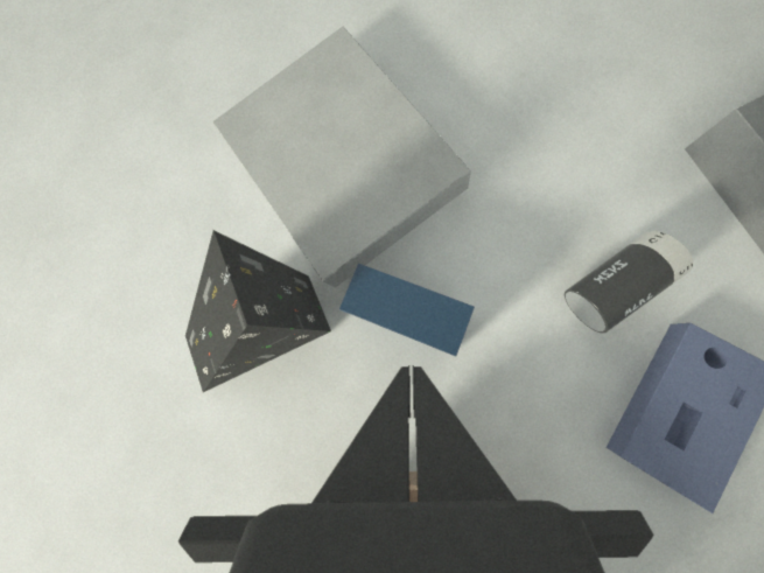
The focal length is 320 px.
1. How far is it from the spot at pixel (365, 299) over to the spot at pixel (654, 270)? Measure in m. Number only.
0.163
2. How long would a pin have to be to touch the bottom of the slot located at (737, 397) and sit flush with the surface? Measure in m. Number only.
0.003
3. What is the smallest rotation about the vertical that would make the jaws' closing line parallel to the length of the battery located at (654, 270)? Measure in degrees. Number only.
34
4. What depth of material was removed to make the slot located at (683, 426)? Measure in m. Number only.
0.009
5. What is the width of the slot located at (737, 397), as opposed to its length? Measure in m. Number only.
0.005
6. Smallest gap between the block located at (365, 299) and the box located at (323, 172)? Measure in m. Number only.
0.012
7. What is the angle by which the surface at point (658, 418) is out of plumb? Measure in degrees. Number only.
90
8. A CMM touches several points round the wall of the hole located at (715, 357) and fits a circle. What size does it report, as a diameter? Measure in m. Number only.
0.012
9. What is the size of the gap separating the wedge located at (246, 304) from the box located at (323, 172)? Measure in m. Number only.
0.011
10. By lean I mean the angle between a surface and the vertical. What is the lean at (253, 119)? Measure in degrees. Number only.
90
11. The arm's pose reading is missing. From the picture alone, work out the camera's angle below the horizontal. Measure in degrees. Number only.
76
